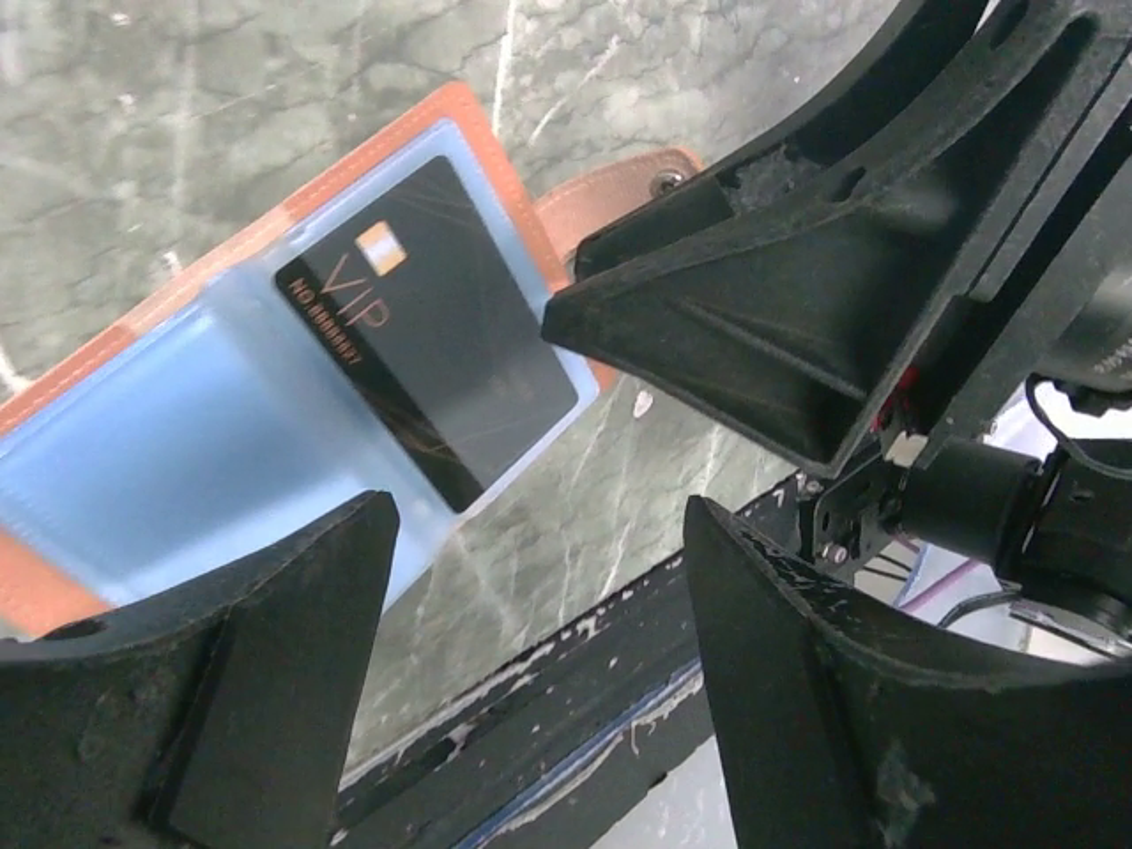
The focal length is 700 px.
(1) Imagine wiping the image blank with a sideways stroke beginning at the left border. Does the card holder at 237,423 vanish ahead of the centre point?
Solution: yes
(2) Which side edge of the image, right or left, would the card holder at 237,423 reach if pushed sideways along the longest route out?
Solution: right
